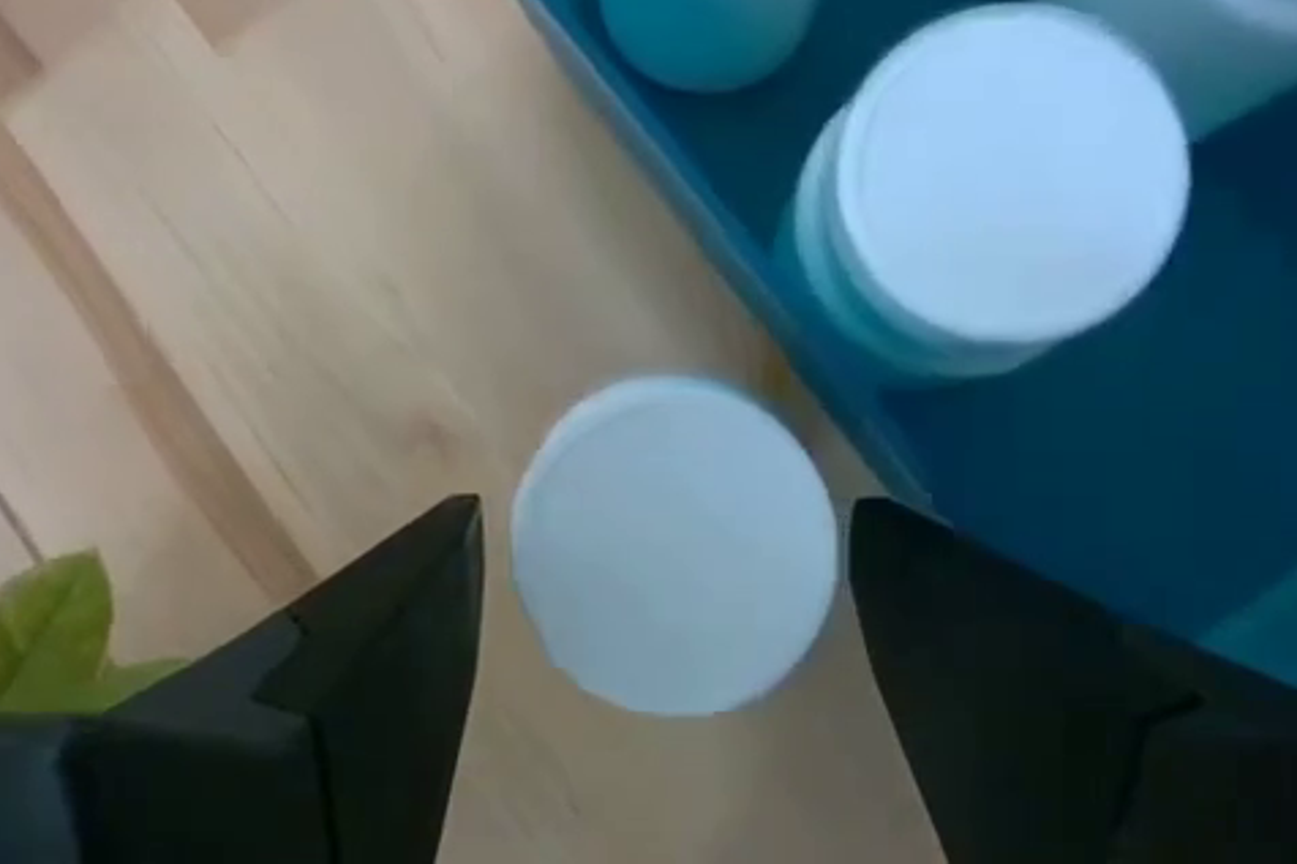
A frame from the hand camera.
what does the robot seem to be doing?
picking up or placing a white-topped container
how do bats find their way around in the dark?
many bats make high-pitched sounds and listen for the echoes.
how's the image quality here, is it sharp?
it's a bit soft and blurry, with fairly dim lighting.
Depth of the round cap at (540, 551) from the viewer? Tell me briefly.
10cm or so.
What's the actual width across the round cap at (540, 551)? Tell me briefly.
Just about 3cm.
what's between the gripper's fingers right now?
a round white lid
